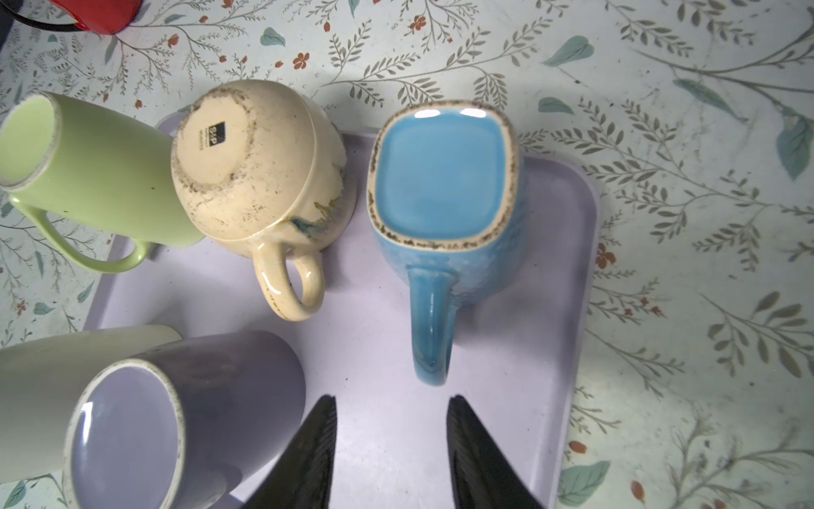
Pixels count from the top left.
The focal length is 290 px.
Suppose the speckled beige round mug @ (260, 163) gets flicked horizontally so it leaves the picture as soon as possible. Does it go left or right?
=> left
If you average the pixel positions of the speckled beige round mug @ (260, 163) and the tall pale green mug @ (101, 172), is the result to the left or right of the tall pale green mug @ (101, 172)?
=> right
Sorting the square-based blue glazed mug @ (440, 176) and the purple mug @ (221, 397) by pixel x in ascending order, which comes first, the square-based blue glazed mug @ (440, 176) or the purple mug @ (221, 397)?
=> the purple mug
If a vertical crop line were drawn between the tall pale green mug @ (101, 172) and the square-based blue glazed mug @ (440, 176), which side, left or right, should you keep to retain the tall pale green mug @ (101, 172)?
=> left
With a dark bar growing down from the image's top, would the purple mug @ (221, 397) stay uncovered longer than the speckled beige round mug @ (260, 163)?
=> yes
